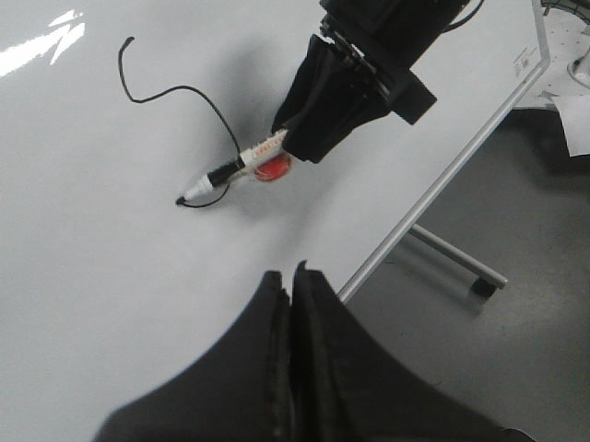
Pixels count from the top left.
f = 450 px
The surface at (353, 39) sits 0.262 metres from the camera.
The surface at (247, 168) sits 0.314 metres from the camera.
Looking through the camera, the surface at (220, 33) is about 0.339 metres away.
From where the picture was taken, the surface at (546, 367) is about 1.157 metres away.
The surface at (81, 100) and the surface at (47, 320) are 0.139 metres apart.
